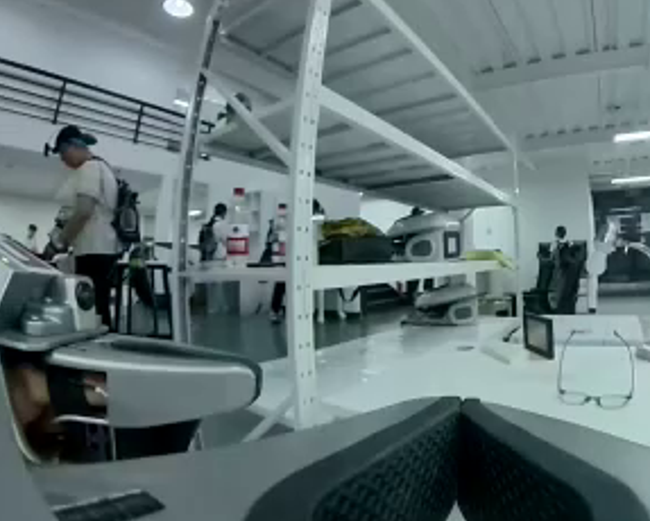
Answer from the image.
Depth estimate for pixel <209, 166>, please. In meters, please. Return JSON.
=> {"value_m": 6.191}
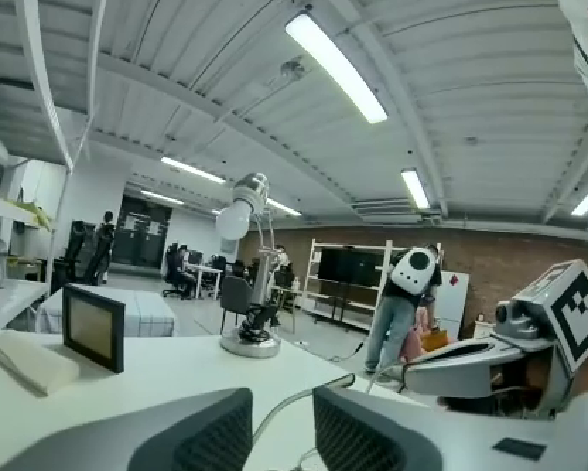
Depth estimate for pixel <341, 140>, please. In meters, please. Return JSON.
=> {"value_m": 2.924}
